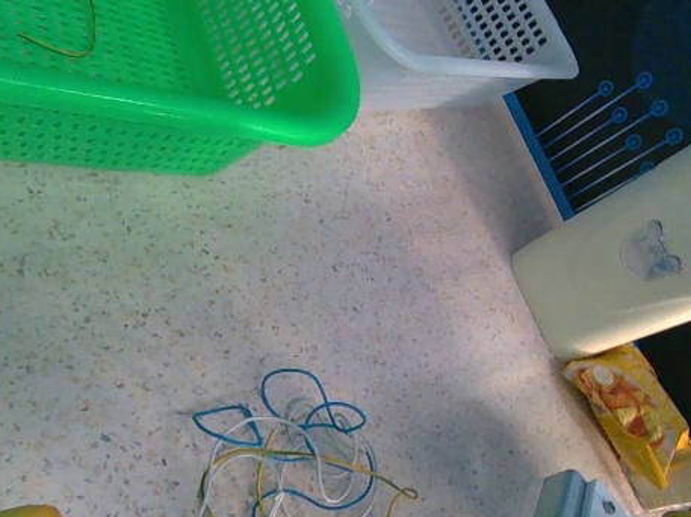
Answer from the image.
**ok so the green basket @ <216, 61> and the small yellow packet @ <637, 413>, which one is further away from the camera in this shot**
small yellow packet

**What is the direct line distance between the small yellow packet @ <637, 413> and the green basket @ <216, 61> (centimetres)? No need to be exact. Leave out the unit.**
45

